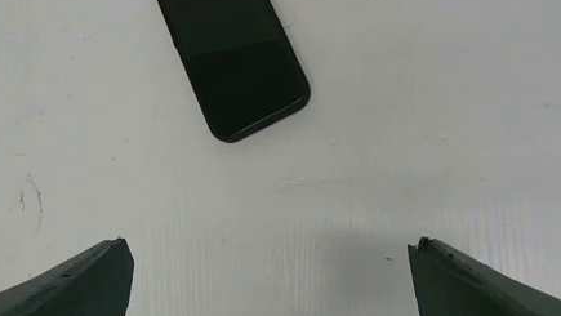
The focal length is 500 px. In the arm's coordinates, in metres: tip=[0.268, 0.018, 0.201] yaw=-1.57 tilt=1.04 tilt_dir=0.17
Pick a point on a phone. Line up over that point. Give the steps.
Phone: at (245, 76)
Spot straight below the gripper: (349, 254)
Gap right in the image ≈ -0.069 m
Gap up in the image ≈ 0.122 m
Image right, in the arm's axes = (cos(yaw), sin(yaw)) = (cos(-1.57), sin(-1.57)) = (0.001, -1.000)
Image up, in the arm's axes = (-sin(yaw), cos(yaw)) = (1.000, 0.001)
Move = gap right × image right + gap up × image up = -0.069 × (0.001, -1.000) + 0.122 × (1.000, 0.001) = (0.122, 0.069) m
Target = tip + move = (0.268, 0.018) + (0.122, 0.069) = (0.390, 0.087) m
Distance to move = √(0.122² + 0.069²) = 0.140 m
Lined up before moving (within 0.02 m)? 0.140 ≥ 0.02, so no
